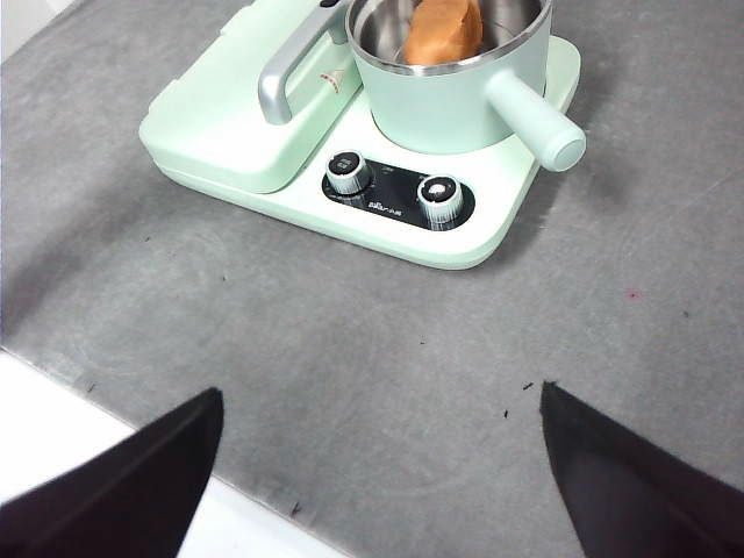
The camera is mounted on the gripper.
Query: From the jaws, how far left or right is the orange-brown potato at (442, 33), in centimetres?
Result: 4.5 right
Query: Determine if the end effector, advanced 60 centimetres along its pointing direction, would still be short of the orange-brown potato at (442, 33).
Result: nope
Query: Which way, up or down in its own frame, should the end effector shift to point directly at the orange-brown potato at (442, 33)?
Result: up
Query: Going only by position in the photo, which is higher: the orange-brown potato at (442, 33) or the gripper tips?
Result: the orange-brown potato at (442, 33)
